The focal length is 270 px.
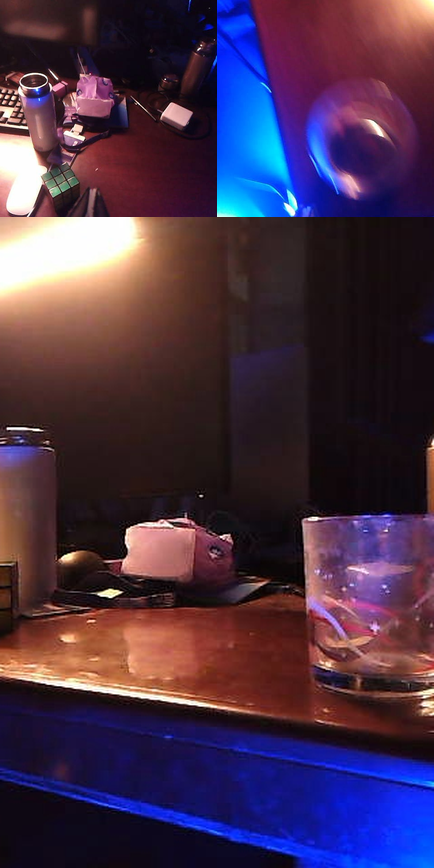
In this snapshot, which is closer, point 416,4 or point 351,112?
point 351,112

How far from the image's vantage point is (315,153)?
286mm

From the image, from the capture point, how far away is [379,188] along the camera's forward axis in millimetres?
265

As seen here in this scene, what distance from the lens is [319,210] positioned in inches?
10.56

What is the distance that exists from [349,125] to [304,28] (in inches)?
5.59

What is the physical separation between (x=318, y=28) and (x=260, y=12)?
8.6 cm

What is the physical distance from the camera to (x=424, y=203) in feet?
0.835

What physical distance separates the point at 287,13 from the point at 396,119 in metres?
0.197

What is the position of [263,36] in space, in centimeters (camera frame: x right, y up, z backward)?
(-8.0, 9.3, -34.7)

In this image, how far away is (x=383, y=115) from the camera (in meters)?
0.283

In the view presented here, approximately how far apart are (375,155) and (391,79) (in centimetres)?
8.8

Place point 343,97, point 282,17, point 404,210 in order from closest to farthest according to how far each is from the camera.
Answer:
point 404,210, point 343,97, point 282,17

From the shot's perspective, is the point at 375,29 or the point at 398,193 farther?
the point at 375,29

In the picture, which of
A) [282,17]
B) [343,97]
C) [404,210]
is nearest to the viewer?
[404,210]

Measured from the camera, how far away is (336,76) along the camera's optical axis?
312 mm

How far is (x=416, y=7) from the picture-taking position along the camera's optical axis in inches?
12.74

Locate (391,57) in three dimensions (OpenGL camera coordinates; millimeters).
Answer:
(77, 59, -308)

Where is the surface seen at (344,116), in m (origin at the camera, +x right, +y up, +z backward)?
(0.021, -0.008, -0.288)

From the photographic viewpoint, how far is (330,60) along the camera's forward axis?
1.049ft

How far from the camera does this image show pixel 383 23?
324 mm

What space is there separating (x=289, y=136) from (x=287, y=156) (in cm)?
2.1

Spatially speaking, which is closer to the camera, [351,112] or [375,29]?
[351,112]

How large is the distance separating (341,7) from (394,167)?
0.682 ft
